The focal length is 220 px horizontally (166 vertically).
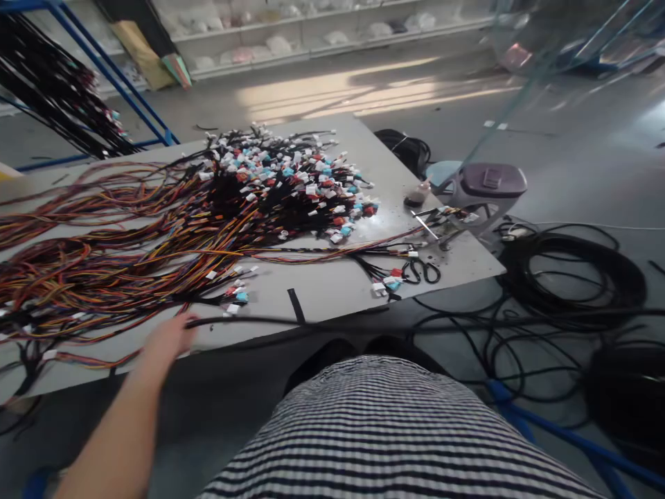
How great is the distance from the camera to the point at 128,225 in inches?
28.31

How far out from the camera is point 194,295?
0.615 metres

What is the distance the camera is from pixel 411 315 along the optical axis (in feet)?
4.343

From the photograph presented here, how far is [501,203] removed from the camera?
4.249 feet

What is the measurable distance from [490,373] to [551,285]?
79.1 centimetres

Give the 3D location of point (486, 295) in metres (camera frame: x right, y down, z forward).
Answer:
(0.922, 0.370, 1.415)

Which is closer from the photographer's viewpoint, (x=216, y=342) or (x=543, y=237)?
(x=216, y=342)

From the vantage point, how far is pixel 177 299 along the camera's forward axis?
0.603 m

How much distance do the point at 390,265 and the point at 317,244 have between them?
0.785ft

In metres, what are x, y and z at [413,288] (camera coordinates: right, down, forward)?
(0.227, 0.147, 0.645)

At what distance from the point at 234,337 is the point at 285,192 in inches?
23.24

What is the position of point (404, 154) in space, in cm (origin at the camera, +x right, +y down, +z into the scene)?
(52.4, -94.1, 170.6)

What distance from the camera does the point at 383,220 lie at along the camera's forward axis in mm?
774

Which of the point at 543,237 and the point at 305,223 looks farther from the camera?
the point at 543,237

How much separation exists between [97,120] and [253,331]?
1849 millimetres

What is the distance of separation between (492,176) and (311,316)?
1306 mm

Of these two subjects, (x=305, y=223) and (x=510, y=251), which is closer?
(x=305, y=223)

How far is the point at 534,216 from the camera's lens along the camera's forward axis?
5.600 ft

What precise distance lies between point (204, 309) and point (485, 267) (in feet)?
2.724

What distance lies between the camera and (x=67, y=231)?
2.244 ft

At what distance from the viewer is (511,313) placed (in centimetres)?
137.1
